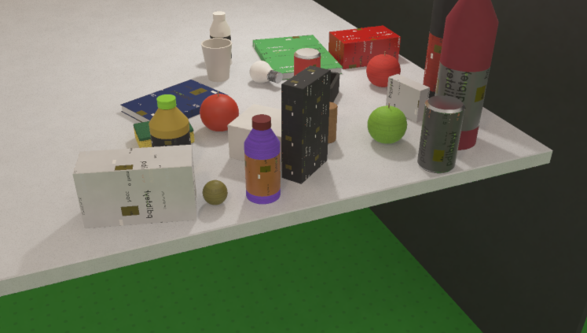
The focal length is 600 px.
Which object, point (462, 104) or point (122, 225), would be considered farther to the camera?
point (462, 104)

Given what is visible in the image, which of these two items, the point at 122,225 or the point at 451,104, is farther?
the point at 451,104

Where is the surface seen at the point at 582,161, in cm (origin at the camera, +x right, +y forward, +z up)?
(65.4, 135.2, 1.1)

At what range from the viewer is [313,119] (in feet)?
3.223

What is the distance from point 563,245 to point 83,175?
114.9 cm

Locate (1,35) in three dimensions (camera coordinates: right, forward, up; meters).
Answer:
(-0.815, 1.659, 0.365)

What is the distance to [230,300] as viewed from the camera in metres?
1.956

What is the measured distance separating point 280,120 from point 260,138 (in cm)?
16.5

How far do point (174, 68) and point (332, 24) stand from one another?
54.0 cm

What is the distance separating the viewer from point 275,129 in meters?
1.036

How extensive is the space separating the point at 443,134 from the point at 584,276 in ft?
2.229

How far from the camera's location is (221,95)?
1.150 meters

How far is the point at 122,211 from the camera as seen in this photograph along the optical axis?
2.928 ft

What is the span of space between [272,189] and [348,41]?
0.615 m

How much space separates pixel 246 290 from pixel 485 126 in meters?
1.084

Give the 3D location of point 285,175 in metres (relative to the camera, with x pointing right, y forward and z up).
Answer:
(-0.014, 1.019, -0.016)

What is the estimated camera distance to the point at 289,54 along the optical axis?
149.4cm

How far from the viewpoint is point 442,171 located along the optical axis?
1036 mm

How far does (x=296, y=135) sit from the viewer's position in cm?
96.7

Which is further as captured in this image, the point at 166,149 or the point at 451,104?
the point at 451,104

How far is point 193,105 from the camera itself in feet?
4.054
